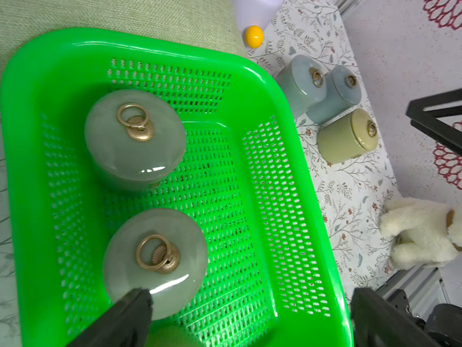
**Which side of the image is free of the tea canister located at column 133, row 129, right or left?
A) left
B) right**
B

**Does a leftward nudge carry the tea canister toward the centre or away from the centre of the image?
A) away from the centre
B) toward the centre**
A

